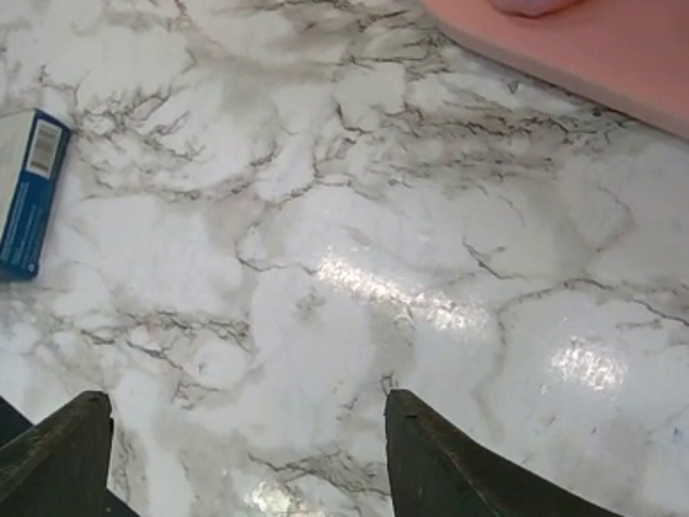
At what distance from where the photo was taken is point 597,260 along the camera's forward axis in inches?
11.71

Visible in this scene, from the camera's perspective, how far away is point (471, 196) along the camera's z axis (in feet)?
1.089

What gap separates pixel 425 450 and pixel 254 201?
11.61 inches

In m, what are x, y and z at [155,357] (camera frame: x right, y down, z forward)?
(-0.108, 0.056, 0.385)

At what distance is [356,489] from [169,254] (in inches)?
7.07

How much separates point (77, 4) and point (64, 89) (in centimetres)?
7.6

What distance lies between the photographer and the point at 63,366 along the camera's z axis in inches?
16.39

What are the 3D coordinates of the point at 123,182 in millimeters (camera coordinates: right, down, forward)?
(-143, -49, 444)

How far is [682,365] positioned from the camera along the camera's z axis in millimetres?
271

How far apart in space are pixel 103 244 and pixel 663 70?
0.318 m

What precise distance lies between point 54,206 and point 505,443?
340 millimetres

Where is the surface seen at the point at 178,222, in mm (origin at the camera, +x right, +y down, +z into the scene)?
(-99, -21, 410)

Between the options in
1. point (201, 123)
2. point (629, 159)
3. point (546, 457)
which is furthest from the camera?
point (201, 123)

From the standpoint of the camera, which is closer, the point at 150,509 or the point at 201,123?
the point at 150,509

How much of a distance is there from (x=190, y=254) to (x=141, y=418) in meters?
0.097

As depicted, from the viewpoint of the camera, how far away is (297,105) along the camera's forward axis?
39.7 cm

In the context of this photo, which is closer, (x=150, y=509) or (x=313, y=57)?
(x=150, y=509)

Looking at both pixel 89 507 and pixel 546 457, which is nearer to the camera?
pixel 89 507

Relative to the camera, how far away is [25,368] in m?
0.431

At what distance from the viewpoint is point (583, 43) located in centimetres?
30.0

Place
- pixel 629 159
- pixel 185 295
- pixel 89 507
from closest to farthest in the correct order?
1. pixel 89 507
2. pixel 629 159
3. pixel 185 295

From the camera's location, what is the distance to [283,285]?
36.2 centimetres

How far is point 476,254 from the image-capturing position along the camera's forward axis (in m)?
0.321
